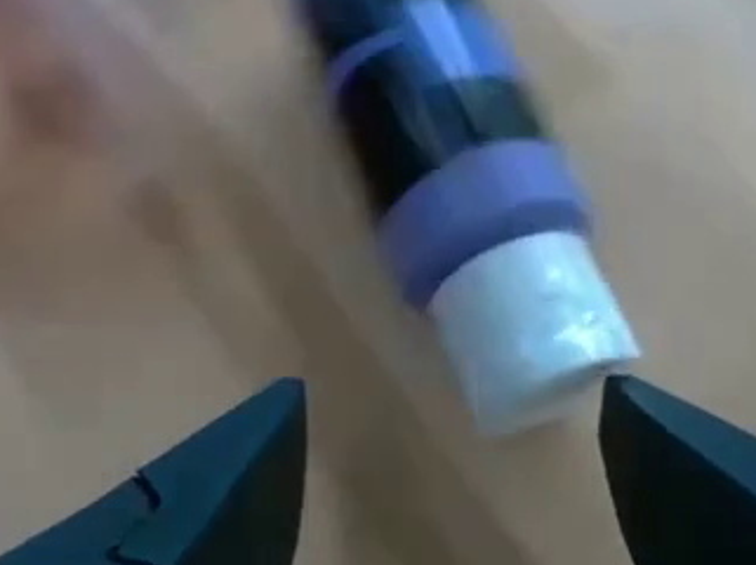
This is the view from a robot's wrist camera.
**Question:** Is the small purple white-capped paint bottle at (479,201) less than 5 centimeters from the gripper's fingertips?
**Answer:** Yes.

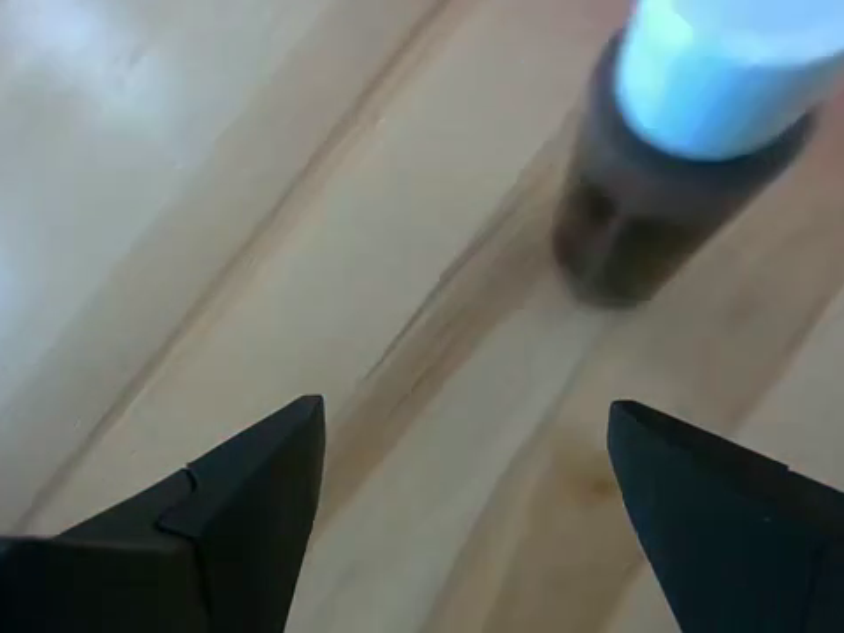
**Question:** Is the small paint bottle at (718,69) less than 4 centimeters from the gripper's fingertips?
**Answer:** No.

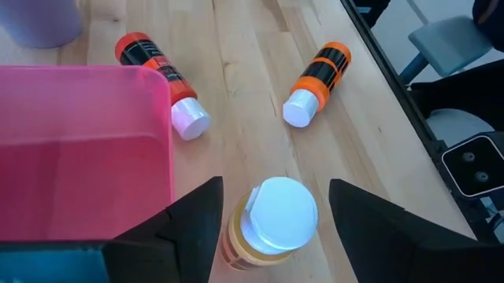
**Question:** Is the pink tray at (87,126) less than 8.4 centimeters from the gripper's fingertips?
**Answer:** No.

